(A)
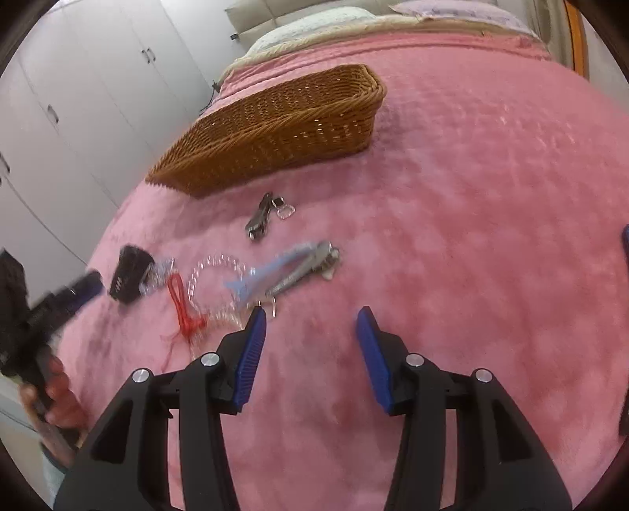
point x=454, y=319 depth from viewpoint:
106 mm
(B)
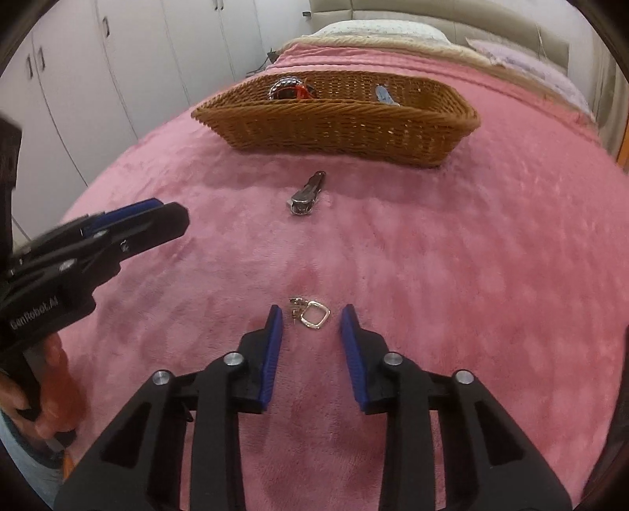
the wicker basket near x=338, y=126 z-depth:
186 mm
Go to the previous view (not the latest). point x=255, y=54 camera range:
841 mm
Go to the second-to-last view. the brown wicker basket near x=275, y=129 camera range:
180 mm
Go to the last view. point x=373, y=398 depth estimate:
66 mm
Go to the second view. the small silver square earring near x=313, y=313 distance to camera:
125 mm
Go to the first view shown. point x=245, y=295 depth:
163 mm
